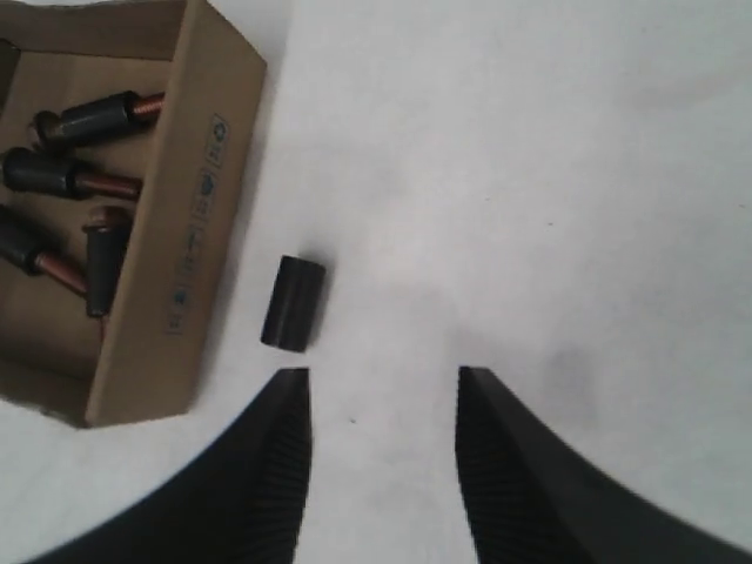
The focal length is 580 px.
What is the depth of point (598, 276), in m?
0.197
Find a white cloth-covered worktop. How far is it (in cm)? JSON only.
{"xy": [564, 176], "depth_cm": 20.6}
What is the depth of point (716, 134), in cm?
19.3
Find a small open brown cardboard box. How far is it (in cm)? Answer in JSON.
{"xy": [201, 235], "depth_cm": 22.1}
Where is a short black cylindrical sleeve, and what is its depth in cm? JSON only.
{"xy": [291, 303], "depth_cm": 21.1}
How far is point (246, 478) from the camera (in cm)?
7.7
